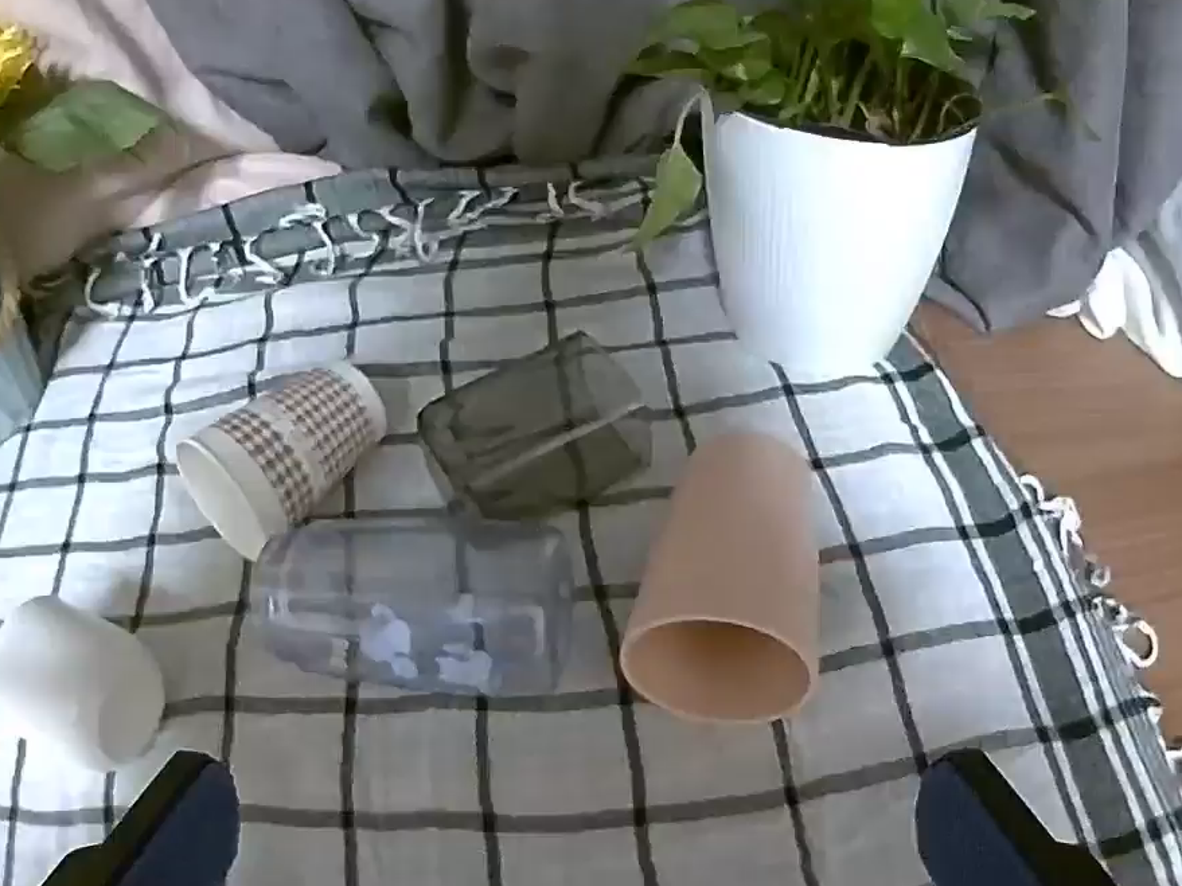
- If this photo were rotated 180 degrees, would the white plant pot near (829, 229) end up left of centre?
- yes
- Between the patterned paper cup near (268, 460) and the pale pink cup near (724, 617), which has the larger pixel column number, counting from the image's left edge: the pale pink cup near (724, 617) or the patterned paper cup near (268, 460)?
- the pale pink cup
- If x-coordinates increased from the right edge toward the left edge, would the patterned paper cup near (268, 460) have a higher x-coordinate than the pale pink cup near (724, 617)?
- yes
